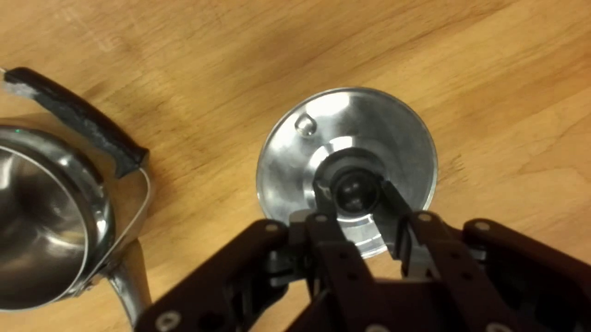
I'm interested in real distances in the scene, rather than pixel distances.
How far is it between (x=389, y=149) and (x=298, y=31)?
0.107 m

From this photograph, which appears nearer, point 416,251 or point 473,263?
point 473,263

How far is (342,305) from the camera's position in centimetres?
7.5

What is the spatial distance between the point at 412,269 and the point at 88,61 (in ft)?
0.776

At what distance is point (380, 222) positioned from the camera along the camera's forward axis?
168 mm

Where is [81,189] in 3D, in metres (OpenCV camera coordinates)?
(-0.115, 0.012, 0.182)

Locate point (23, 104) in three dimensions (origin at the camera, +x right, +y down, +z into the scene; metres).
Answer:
(-0.188, -0.044, 0.234)

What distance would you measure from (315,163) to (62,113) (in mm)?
130

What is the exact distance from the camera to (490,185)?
0.836ft

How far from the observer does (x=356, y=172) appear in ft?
0.534

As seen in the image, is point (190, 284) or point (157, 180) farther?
point (157, 180)

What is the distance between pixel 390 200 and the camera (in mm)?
153

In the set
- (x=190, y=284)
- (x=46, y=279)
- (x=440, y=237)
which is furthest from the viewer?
(x=46, y=279)

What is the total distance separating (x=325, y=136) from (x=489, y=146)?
14.6cm

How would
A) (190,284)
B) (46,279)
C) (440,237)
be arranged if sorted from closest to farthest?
1. (190,284)
2. (440,237)
3. (46,279)

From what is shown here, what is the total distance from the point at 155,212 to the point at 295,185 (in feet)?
0.443

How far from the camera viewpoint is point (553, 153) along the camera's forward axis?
24.9cm

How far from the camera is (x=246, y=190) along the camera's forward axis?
0.835ft

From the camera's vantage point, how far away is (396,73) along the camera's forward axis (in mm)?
234

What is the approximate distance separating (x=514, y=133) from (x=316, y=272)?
0.710ft

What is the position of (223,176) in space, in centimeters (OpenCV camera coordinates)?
(-5.4, 0.7, 25.1)

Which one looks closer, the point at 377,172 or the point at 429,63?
the point at 377,172

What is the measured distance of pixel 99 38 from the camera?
225mm
